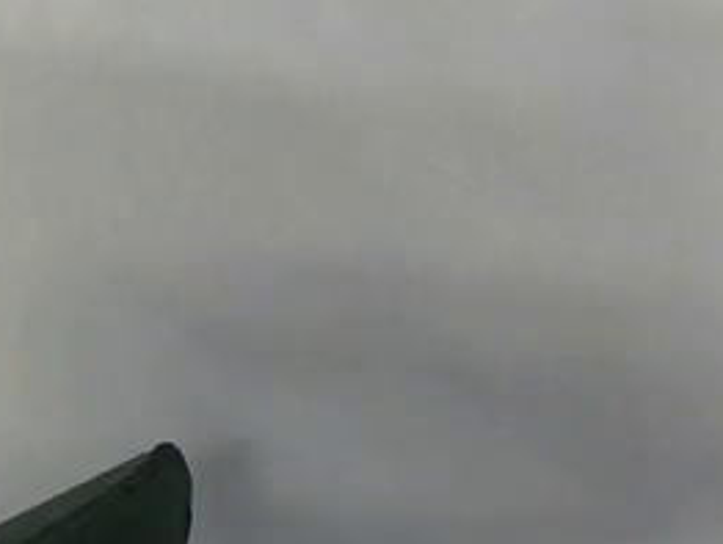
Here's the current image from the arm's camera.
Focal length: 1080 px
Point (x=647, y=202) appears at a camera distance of 0.224 meters.
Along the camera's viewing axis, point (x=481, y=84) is 0.216 meters out.
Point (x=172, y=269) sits 0.201 meters from the camera.
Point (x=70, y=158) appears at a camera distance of 0.198 meters.
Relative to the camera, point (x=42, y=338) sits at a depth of 0.196 meters.
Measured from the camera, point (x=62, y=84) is 0.199 meters away.
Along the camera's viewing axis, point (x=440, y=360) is 0.212 meters out.
